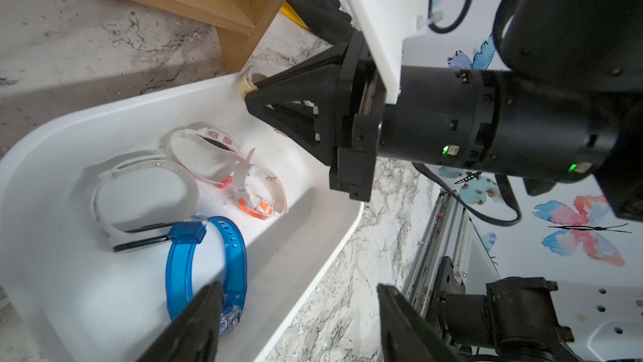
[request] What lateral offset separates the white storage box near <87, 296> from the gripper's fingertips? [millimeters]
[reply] left 128
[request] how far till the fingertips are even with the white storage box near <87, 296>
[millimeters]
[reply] 37
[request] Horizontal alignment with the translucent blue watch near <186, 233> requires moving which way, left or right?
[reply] left
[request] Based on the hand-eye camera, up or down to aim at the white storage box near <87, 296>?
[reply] down
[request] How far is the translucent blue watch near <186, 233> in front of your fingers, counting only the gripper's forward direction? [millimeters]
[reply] 64
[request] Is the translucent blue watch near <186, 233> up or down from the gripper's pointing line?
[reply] down
